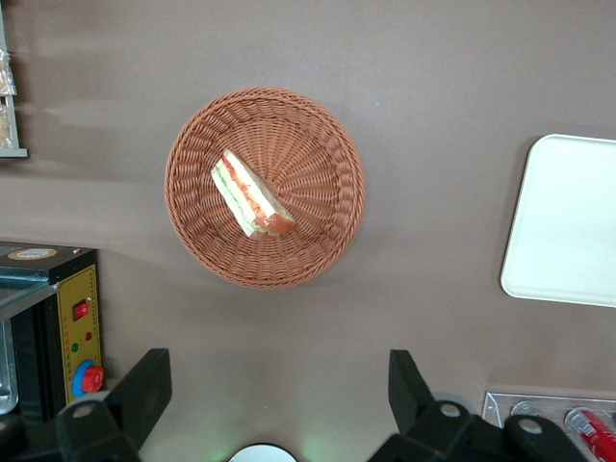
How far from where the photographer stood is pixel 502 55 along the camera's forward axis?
0.55 metres

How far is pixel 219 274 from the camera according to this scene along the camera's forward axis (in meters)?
0.57

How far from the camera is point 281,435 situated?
2.302 feet

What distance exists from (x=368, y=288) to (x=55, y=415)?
0.52 meters

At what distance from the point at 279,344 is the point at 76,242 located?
385mm

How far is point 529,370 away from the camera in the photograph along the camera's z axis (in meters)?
0.66

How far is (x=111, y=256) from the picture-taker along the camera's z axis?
0.63m

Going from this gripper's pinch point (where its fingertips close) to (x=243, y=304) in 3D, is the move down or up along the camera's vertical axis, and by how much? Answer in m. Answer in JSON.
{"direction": "down", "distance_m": 0.066}

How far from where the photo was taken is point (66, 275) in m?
0.55

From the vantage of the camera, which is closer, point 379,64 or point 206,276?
point 379,64

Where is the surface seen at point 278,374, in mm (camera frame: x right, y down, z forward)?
(-58, 251, 672)

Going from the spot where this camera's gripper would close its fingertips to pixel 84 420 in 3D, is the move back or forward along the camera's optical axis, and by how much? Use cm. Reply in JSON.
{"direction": "back", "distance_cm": 6.3}

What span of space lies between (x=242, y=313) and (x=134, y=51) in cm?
44.4

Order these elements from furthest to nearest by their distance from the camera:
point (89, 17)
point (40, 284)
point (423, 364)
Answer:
point (423, 364), point (89, 17), point (40, 284)

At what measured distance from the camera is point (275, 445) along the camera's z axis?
70.1 centimetres

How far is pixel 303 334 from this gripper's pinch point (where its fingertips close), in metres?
0.50

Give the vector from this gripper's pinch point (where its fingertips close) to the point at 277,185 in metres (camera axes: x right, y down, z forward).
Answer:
(-0.039, -0.131, 0.417)

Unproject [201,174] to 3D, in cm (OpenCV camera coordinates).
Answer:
(-17.0, -9.6, 58.1)

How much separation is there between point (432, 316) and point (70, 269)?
58.2 centimetres

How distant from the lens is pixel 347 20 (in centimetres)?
53.9

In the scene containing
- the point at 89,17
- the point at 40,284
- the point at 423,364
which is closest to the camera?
the point at 40,284

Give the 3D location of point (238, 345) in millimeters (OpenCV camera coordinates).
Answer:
(-128, 193, 661)

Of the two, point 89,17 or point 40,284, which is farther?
point 89,17

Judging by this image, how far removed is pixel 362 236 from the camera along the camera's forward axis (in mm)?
611

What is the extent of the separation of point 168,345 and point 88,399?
60.4 centimetres

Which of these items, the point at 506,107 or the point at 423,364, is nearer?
the point at 506,107

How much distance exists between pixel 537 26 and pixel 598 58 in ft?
0.34
